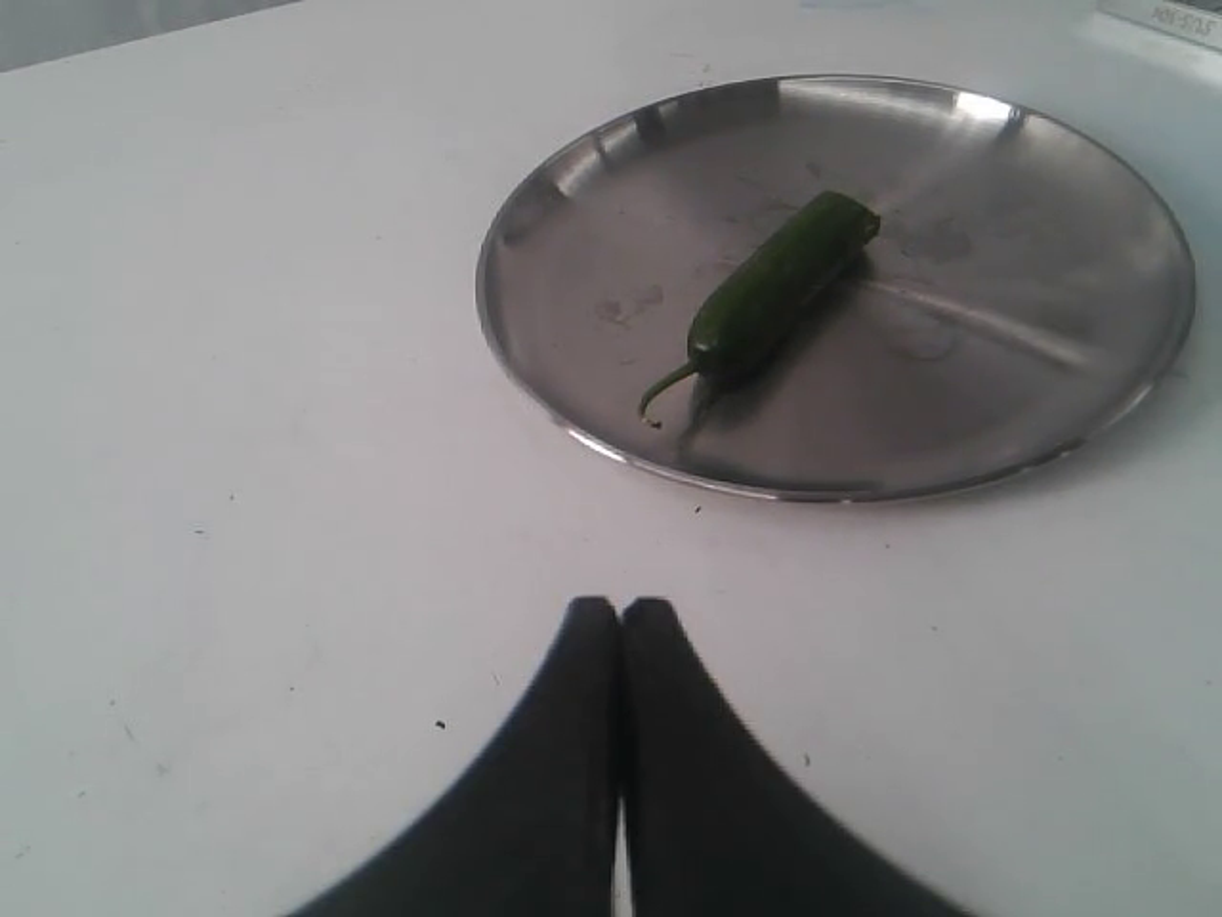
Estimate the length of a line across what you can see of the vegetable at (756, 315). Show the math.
True span ≈ 3.2 cm
Edge pixels: (721, 284), (785, 341)
Apparent span = √((785 − 721)² + (341 − 284)²) = 86 px
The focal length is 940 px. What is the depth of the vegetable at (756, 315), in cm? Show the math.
Distance from the camera = focal length × true span ÷ apparent span = 940 × 3.2 ÷ 86 = 35.0 cm
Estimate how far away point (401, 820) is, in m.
0.234
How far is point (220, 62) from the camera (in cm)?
63.3
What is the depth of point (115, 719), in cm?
26.4
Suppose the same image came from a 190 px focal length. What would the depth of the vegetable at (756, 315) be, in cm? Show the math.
Distance from the camera = focal length × true span ÷ apparent span = 190 × 3.2 ÷ 86 = 7.1 cm
